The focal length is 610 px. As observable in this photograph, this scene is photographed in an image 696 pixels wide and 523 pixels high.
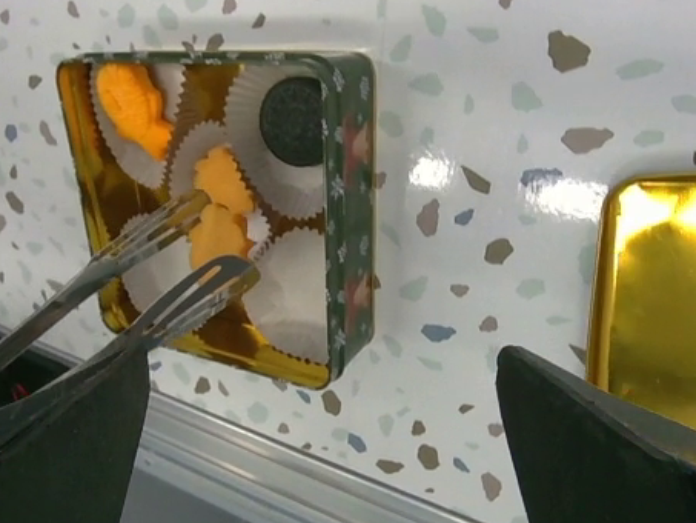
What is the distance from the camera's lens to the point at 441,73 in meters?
0.29

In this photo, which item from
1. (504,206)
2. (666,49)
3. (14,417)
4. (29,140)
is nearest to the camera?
(14,417)

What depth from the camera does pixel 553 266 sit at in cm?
30.0

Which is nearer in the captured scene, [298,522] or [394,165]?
[394,165]

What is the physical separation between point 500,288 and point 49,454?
257 millimetres

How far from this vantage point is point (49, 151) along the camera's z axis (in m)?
0.43

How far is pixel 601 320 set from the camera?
292 mm

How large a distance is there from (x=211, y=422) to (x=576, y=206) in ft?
1.01

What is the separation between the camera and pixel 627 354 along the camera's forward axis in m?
0.29

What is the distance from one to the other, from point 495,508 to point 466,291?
14.3cm

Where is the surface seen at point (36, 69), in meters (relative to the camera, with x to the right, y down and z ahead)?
(-0.214, -0.131, 0.410)

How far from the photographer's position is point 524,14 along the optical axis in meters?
0.27

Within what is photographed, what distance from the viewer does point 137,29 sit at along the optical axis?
36.1 cm

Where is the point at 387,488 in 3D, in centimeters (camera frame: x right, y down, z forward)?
(2.7, 15.1, 39.8)

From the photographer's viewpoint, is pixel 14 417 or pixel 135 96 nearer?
pixel 14 417

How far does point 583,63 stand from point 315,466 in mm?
304

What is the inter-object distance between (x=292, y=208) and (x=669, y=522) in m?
0.27

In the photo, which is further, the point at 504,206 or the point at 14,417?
the point at 504,206

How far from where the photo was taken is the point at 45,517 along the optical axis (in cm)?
9.1

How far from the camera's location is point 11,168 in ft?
1.50

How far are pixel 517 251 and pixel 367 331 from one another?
0.10 meters

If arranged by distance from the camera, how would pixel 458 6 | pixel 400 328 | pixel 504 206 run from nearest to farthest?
1. pixel 458 6
2. pixel 504 206
3. pixel 400 328

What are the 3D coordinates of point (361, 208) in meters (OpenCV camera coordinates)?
(0.007, -0.027, 0.314)
